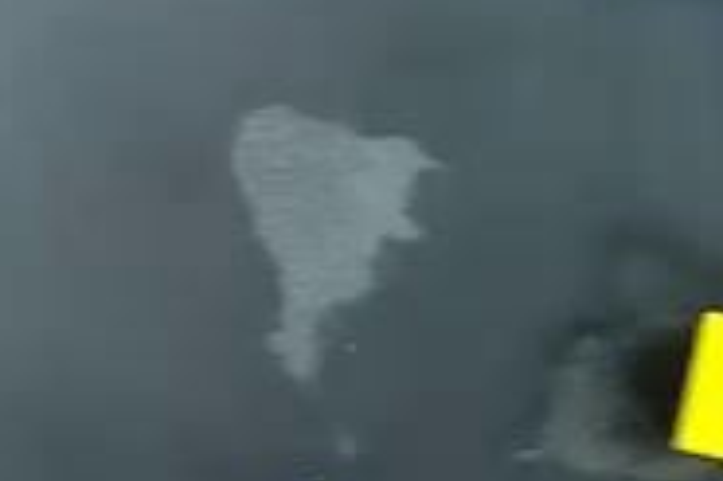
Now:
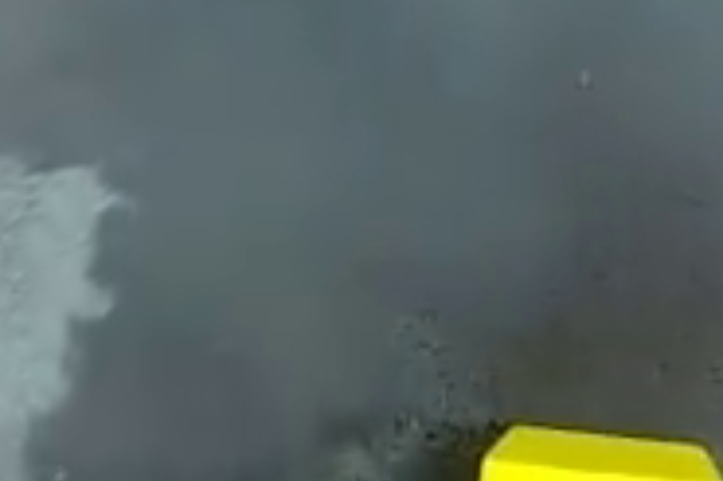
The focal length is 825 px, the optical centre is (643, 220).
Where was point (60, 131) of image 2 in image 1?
[382, 109]
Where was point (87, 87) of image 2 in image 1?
[411, 86]
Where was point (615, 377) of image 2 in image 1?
out of view
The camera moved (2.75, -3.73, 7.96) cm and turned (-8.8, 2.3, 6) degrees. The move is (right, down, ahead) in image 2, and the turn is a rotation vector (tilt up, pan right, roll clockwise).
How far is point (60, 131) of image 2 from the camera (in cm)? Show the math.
Same point in image 1: (382, 109)
Lens distortion: too large to triangulate
Depth ≈ 12.8 cm
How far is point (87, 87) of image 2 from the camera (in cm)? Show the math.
Same point in image 1: (411, 86)
Lens distortion: too large to triangulate
Depth ≈ 12.9 cm
